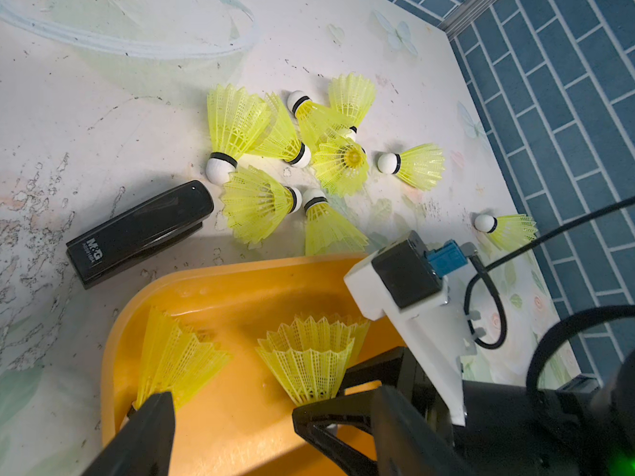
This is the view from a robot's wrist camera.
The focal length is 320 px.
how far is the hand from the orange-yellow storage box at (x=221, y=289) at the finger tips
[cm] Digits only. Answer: 14.7
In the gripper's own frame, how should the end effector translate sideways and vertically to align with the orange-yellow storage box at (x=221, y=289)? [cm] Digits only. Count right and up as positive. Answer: [-3.8, -6.6]
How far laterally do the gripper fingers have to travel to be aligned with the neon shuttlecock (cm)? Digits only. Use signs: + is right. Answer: 2.5
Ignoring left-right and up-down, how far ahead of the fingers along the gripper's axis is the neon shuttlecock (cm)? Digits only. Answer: 10.4
